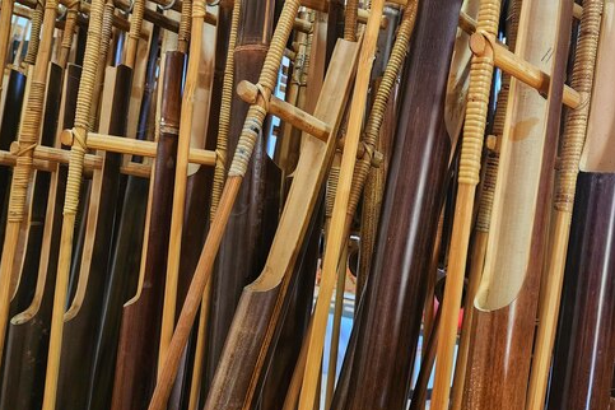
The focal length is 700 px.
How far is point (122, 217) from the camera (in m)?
0.856
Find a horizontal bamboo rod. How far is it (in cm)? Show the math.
Location: (521, 69)
Opposite edges: (470, 37), (579, 103)
Size in the image = √((579 - 470)² + (103 - 37)²) = 127 px
Actual size ≈ 10.2 cm
Depth = focal length × actual size / size in the image = 700 × 10.2 / 127 = 56.2 cm
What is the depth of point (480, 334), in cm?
55.0
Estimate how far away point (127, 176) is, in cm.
87.2
